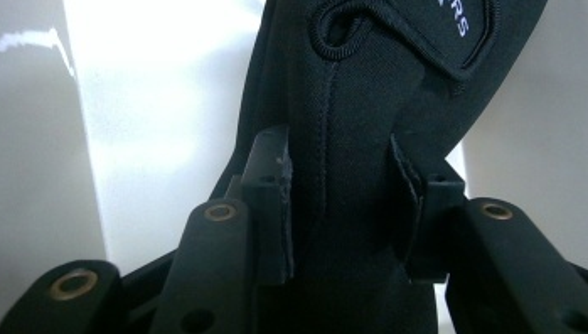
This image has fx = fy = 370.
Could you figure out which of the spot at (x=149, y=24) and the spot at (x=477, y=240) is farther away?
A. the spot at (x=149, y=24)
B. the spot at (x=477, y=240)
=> A
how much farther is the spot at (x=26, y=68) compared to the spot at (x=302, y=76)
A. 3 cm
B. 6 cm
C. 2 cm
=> B
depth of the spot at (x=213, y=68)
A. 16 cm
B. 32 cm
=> A
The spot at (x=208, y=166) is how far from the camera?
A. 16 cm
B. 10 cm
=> A
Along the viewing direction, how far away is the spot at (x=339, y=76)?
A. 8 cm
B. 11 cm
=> A
